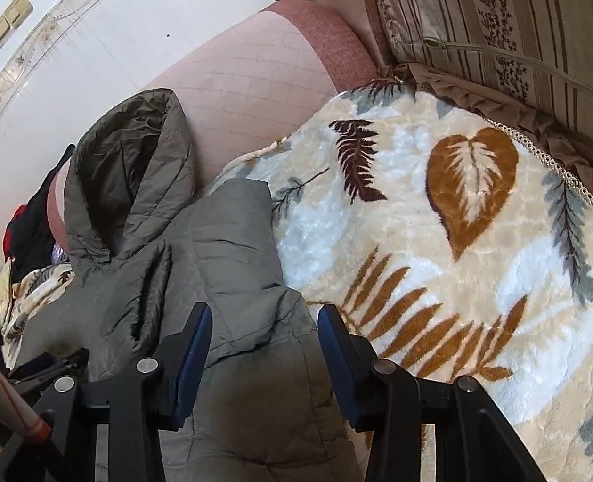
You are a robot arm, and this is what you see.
(1) How far into the scene is point [502, 182], counting from the camera? A rough figure will do.
Solution: approx. 0.22 meters
(2) nearer the camera? point [342, 68] or point [145, 186]
Solution: point [145, 186]
(3) What's the depth of point [218, 358] in this frame? A rough figure will do.
Solution: approx. 0.20 meters
(4) Does point [444, 48] lie beyond 0.2 meters of the camera?
Solution: yep
